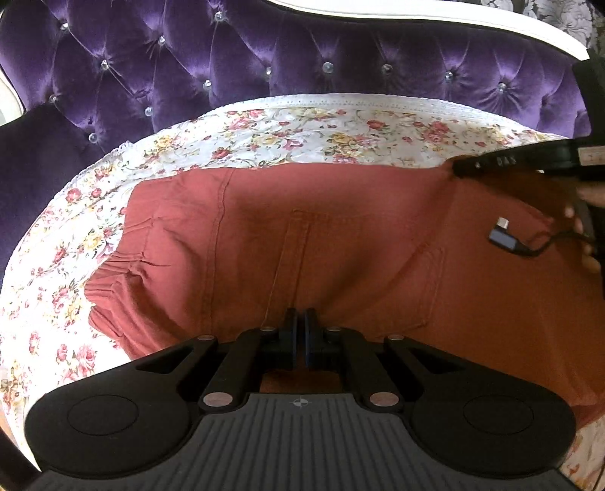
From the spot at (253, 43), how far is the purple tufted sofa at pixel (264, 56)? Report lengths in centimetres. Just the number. 2.9
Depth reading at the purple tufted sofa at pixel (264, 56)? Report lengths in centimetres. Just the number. 34.8
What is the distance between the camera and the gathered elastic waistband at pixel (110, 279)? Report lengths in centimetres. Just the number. 15.9
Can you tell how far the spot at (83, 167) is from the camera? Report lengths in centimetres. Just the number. 33.8
